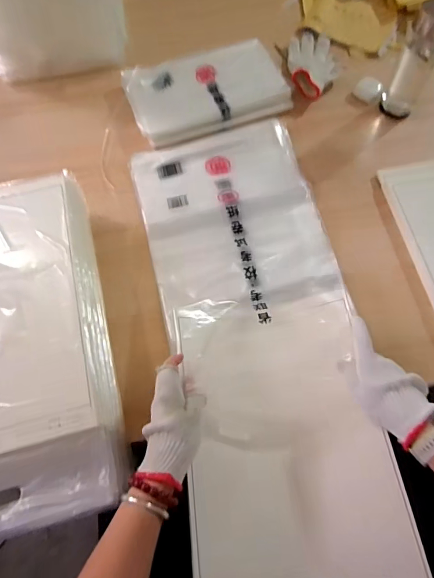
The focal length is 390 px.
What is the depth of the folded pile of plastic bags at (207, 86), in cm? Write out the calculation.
Edge pixels: (132, 112), (280, 69)
Actual size: about 30.4 cm
Apparent size = sqrt((280 - 132)^2 + (112 - 69)^2) = 154 px
Depth = focal length * actual size / apparent size = 390 * 30.4 / 154 = 77.0 cm
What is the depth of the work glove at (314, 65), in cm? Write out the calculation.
Edge pixels: (310, 30), (310, 100)
Actual size: about 14.2 cm
Apparent size = 100 - 30 = 70 px
Depth = focal length * actual size / apparent size = 390 * 14.2 / 70 = 79.1 cm
